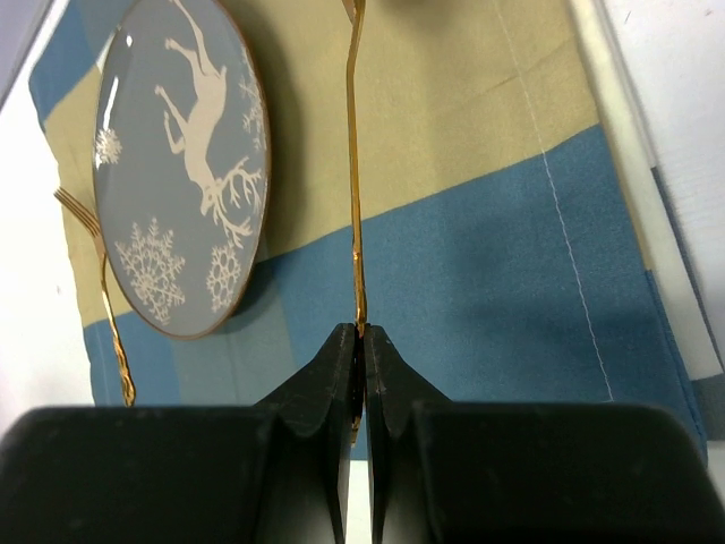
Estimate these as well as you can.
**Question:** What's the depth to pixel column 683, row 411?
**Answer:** ~12.8 centimetres.

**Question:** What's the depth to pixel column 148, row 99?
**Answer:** ~29.9 centimetres.

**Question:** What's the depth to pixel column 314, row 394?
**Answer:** ~8.5 centimetres.

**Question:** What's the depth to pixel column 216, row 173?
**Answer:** ~26.0 centimetres.

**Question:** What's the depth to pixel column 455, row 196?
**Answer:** ~17.0 centimetres.

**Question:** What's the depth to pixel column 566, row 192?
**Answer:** ~14.4 centimetres.

